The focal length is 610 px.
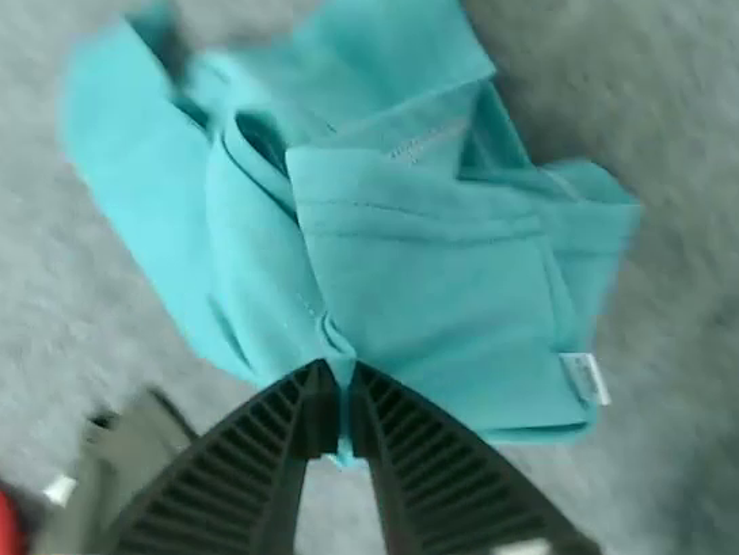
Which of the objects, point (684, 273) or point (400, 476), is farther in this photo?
point (684, 273)

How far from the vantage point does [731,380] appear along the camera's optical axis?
0.242 metres

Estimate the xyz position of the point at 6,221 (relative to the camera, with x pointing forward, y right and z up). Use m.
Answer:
(0.356, -0.209, 0.032)

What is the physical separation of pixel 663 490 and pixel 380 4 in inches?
9.03

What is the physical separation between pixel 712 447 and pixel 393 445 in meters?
0.196

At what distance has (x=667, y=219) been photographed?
0.246m

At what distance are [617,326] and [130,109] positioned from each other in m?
0.242

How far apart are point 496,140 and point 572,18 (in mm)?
63

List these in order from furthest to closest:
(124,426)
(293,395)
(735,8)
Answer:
(124,426), (735,8), (293,395)

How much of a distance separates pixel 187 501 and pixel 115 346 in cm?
26.9

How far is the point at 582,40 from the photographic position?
252 mm

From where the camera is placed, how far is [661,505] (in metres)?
0.251

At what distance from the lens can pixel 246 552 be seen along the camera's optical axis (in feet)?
0.269

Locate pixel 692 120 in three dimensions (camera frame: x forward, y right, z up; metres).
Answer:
(0.241, 0.128, 0.062)

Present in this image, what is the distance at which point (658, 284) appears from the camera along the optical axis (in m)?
0.249

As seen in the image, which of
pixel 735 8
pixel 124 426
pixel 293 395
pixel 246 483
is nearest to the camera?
pixel 246 483

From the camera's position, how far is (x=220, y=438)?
0.102 m

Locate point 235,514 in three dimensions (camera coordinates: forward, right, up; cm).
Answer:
(8.9, -1.9, -3.4)

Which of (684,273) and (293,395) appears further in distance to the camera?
(684,273)

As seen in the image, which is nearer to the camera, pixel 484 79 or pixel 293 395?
pixel 293 395

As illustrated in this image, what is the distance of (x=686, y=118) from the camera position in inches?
9.50

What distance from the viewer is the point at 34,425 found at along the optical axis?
0.359 meters
